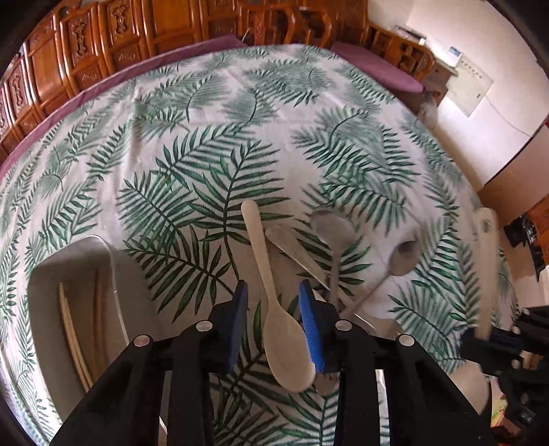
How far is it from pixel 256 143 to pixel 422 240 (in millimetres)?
215

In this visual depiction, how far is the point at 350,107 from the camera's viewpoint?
0.276m

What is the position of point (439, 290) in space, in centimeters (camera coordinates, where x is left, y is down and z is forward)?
(-17.8, 6.2, 17.0)

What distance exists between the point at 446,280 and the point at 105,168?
16.86 inches

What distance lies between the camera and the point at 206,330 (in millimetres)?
75

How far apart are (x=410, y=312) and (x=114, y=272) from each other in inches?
9.45

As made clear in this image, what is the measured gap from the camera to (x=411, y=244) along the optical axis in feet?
0.616

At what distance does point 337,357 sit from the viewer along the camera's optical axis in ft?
0.215

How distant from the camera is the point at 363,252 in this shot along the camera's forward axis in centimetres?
18.0

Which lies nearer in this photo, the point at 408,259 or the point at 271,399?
the point at 271,399

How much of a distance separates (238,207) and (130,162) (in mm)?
151

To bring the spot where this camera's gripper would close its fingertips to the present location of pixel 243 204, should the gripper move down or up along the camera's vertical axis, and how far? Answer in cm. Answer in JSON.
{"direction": "up", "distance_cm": 6.0}

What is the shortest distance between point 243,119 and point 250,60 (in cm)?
22.9

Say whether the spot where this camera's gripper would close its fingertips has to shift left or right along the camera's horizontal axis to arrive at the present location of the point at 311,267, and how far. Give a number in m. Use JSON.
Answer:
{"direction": "right", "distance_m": 0.030}

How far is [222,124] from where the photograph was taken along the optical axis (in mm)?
230

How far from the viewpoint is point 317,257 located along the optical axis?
0.571 feet

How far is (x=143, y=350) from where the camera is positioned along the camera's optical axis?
2.32 inches

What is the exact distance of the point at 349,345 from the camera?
2.60 inches

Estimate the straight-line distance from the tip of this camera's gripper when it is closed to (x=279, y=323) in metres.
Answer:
0.034

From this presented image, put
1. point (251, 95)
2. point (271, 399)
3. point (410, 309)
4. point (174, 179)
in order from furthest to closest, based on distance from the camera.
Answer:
1. point (251, 95)
2. point (174, 179)
3. point (410, 309)
4. point (271, 399)

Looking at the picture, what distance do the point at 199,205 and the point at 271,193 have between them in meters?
0.067

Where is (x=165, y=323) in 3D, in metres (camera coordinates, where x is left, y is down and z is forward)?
(0.085, 0.071, 0.140)

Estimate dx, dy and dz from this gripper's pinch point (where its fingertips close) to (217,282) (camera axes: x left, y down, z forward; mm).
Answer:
(44, 4, 27)

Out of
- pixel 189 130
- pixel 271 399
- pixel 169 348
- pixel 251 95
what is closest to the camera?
pixel 169 348

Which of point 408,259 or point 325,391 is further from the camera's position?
point 408,259

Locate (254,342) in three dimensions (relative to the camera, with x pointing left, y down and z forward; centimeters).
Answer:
(1.5, 8.1, 14.3)

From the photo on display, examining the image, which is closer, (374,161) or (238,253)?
(238,253)
